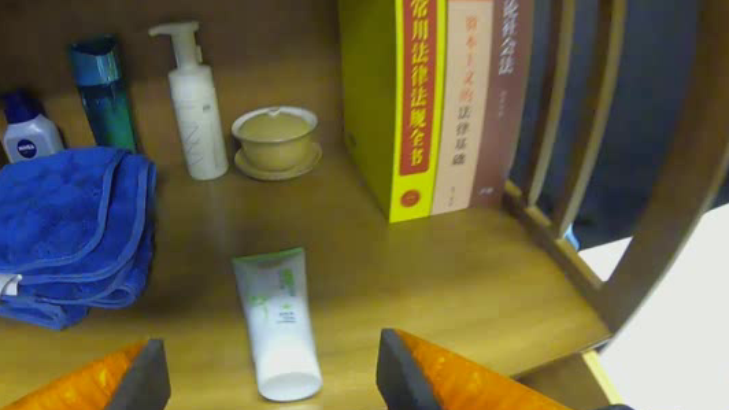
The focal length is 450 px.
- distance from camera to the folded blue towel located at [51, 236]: 26.9 centimeters
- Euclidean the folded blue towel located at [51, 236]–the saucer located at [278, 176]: 22.6 centimeters
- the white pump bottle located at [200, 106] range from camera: 40.3 centimeters
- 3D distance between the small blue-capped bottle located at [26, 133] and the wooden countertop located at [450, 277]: 43.3 centimeters
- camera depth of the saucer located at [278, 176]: 43.3 centimeters
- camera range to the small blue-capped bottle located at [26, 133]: 36.1 centimeters
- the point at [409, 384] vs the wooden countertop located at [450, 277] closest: The point at [409, 384]
